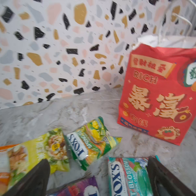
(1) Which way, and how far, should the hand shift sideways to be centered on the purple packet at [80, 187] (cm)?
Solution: 4 centimetres to the left
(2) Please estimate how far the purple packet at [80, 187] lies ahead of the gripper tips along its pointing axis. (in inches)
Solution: 3 inches
